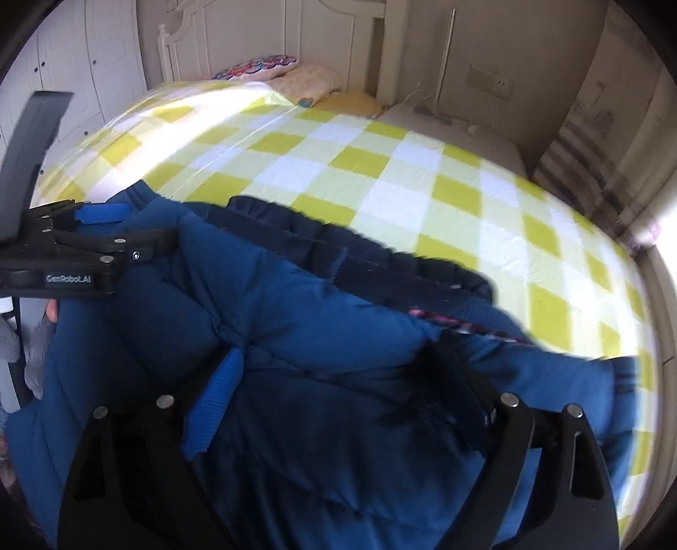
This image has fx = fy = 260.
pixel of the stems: Can't see any stems.
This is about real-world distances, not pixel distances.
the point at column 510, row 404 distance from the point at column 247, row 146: 36.5 cm.
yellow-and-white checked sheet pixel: column 422, row 178
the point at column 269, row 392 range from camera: 10.3 cm.
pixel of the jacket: column 322, row 334
